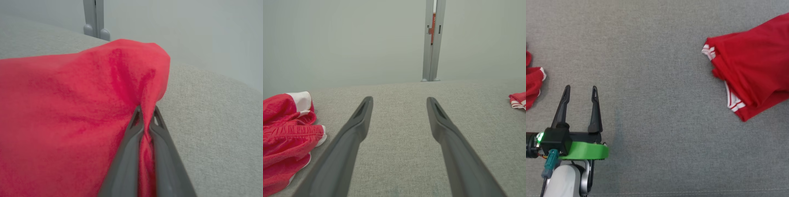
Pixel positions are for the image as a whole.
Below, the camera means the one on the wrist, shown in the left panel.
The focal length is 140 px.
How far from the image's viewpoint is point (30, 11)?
0.567 meters

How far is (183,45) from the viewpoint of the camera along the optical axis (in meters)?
0.510

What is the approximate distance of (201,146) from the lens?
0.163m

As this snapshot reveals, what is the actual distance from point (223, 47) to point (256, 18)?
0.125 m

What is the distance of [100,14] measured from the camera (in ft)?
1.664

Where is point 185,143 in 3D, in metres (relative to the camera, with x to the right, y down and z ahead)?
(0.066, 0.055, 0.162)

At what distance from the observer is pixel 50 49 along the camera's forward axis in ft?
0.736

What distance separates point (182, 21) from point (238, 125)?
0.398m

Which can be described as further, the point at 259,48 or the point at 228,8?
the point at 259,48

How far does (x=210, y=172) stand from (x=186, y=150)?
35 millimetres

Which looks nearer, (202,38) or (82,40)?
(82,40)

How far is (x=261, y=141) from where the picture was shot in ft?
0.611

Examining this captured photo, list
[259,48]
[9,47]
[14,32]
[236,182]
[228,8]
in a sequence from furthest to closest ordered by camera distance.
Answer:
[259,48], [228,8], [14,32], [9,47], [236,182]

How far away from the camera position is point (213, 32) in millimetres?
445

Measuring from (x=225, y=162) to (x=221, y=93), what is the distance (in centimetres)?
12.9

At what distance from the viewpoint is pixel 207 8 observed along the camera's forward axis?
39.9cm

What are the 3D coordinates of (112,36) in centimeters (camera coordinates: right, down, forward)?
(-7.7, -25.5, 56.0)
